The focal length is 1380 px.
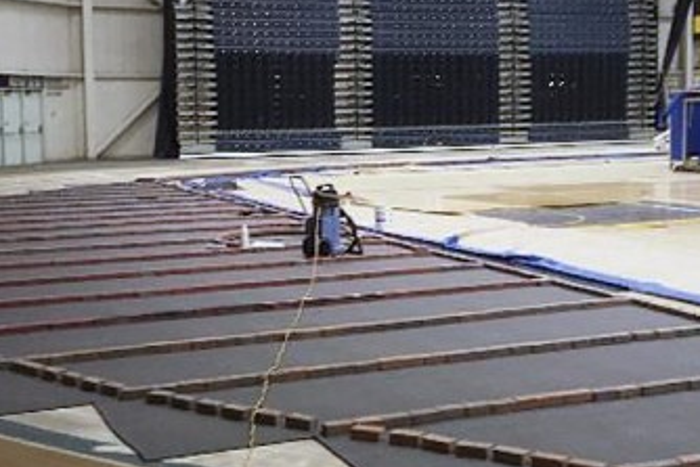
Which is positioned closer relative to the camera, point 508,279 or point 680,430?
point 680,430

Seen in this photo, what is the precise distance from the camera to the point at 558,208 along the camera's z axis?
1765 centimetres

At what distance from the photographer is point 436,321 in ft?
30.1

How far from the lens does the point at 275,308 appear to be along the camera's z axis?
31.9 feet

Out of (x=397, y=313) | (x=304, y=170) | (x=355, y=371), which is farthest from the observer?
(x=304, y=170)

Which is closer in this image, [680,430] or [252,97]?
[680,430]

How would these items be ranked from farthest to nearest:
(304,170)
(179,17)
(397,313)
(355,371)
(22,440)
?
1. (179,17)
2. (304,170)
3. (397,313)
4. (355,371)
5. (22,440)

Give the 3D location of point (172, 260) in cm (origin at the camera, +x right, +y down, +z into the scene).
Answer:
(-162, 25, 1264)

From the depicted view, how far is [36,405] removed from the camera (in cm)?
687

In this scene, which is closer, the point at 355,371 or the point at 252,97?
the point at 355,371

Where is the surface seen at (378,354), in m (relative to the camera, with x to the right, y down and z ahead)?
(0.17, 0.71, 8.06)

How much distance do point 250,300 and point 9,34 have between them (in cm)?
1994

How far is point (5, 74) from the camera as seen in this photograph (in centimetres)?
2833

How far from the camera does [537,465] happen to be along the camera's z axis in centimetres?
562

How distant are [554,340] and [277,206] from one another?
9.76m

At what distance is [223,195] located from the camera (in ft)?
65.0

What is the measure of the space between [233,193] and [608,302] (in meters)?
10.9

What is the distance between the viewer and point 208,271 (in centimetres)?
1183

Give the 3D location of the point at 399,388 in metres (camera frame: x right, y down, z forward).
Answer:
(0.26, 0.81, 7.17)

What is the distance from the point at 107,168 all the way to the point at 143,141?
15.8 feet

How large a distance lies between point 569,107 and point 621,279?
26.5 m

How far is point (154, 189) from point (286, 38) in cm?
1236

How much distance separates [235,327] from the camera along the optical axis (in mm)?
9002
